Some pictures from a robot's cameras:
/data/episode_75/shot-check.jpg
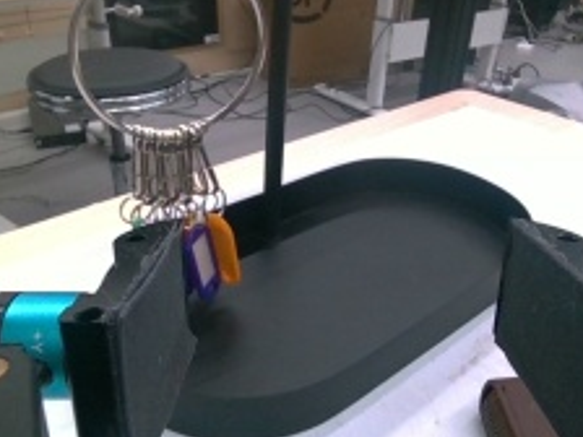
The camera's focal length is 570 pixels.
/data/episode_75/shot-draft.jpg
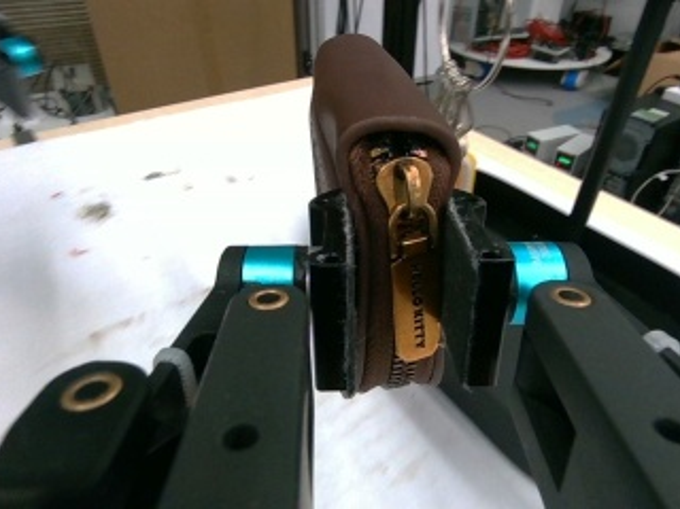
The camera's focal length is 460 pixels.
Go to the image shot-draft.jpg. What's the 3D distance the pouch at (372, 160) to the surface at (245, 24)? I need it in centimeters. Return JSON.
{"answer_cm": 187.9}
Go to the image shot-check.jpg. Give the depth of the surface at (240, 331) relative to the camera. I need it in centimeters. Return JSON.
{"answer_cm": 31.5}
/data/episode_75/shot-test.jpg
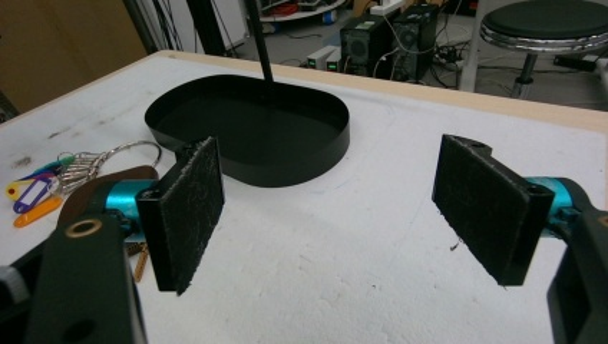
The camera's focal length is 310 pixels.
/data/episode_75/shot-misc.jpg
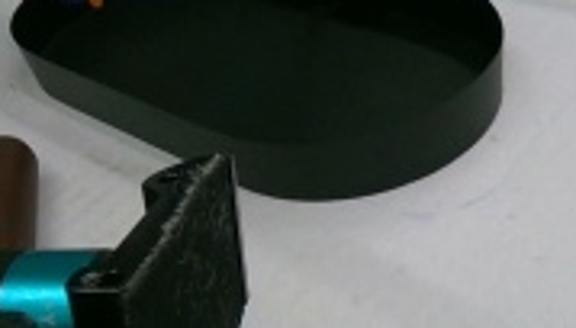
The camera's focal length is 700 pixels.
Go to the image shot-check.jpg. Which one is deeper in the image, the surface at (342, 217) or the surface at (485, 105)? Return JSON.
{"answer": "surface at (485, 105)"}
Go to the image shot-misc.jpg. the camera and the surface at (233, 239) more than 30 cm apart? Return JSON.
{"answer": false}
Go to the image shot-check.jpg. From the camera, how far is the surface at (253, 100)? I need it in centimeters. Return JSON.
{"answer_cm": 260.0}
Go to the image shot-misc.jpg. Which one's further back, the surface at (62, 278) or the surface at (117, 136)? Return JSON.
{"answer": "surface at (117, 136)"}
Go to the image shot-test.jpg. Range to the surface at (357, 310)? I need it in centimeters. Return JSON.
{"answer_cm": 21.1}
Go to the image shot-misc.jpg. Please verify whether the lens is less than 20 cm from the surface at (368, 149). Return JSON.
{"answer": false}
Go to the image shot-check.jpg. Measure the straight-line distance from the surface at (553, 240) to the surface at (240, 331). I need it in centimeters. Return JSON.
{"answer_cm": 23.9}
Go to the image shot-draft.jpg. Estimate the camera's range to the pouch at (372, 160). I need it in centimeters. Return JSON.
{"answer_cm": 10.0}
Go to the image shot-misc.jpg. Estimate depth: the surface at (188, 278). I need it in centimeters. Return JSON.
{"answer_cm": 9.3}
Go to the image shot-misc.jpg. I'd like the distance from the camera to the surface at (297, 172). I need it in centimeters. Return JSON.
{"answer_cm": 28.7}
